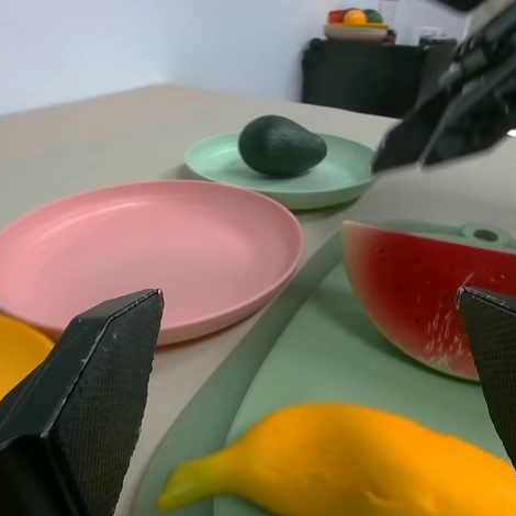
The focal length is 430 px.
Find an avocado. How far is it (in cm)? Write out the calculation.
Pixel: (281, 145)
Opposite edges: (241, 130), (314, 166)
Size in the image = √((314 − 241)² + (166 − 130)²) = 81 px
Actual size ≈ 7.3 cm
Depth = focal length × actual size / size in the image = 430 × 7.3 / 81 = 38.8 cm
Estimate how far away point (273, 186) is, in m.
0.386
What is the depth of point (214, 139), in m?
0.444
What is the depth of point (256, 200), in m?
0.309
